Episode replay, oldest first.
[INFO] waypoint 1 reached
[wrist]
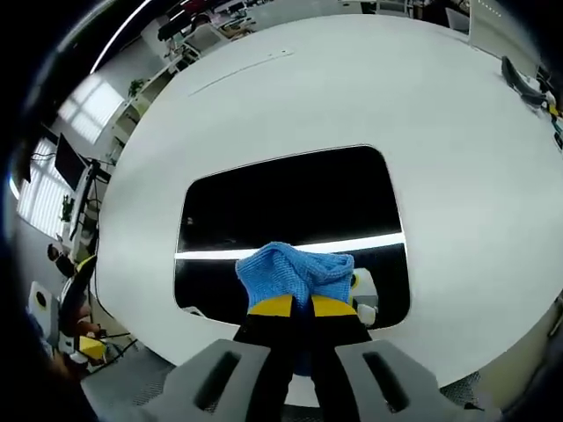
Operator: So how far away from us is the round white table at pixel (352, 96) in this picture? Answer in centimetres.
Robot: 19.7 centimeters
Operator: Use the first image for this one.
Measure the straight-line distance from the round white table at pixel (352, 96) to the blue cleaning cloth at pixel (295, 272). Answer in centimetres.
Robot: 22.2 centimeters
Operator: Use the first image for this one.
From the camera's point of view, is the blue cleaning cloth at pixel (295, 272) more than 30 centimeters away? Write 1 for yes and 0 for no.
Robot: 0
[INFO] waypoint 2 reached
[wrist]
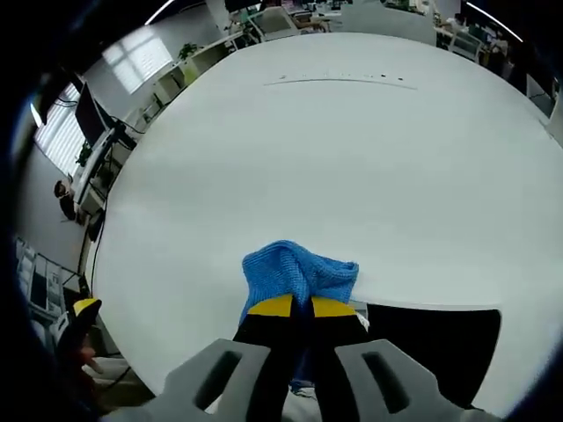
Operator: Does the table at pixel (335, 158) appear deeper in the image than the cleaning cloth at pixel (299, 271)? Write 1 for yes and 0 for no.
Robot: 1
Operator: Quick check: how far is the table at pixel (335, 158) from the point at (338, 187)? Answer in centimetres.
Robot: 3.6 centimeters
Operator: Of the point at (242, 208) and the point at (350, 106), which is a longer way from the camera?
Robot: the point at (350, 106)
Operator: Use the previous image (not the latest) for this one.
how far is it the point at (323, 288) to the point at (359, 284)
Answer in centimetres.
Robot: 3.4 centimeters
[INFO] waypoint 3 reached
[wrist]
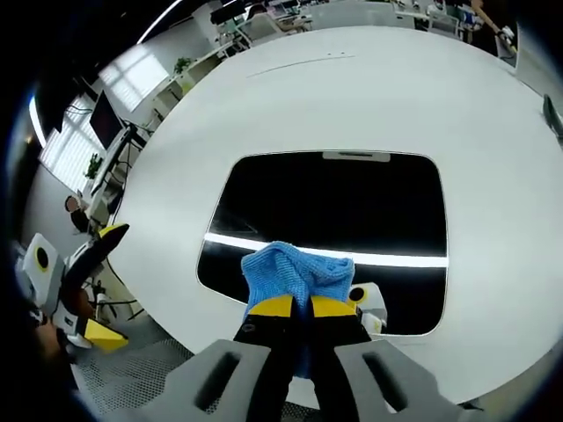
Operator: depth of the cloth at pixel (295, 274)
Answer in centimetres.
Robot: 10.5 centimeters
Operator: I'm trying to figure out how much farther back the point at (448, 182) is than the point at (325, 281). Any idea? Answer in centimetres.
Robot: 2.3 centimeters
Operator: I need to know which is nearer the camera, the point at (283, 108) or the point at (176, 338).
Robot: the point at (176, 338)
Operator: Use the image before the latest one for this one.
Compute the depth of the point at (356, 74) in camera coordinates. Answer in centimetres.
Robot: 26.1 centimeters
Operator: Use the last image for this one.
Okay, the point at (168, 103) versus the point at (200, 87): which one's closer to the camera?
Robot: the point at (200, 87)
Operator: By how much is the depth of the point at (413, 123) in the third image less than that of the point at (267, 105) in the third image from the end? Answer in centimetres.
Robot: 6.6 centimeters
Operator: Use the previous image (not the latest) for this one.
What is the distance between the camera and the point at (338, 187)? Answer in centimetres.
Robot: 16.8 centimeters
